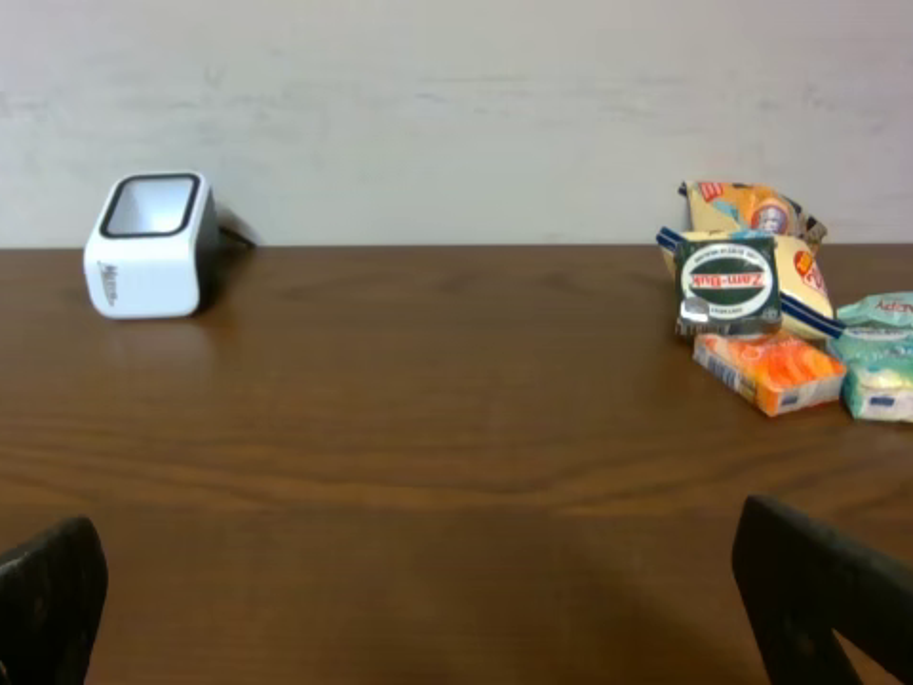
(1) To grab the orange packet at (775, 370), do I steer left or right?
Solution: From what I can see, right.
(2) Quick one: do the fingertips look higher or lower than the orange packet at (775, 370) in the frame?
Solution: The fingertips are lower in the frame.
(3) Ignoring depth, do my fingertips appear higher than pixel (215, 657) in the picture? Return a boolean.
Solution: True.
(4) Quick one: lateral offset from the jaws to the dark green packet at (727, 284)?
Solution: Roughly 21.4 cm to the right for the dark green packet at (727, 284).
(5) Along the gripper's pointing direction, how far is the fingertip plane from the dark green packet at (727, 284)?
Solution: Close to 32.2 cm.
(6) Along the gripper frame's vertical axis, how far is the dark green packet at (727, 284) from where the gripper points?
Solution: In the gripper's frame, the vertical correction needed to align with the dark green packet at (727, 284) is 6.7 cm down.
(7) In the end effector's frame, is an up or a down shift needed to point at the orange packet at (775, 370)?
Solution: In gripper coordinates, pointing straight at the orange packet at (775, 370) requires the gripper to move down.
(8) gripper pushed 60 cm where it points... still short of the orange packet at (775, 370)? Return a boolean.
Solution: false
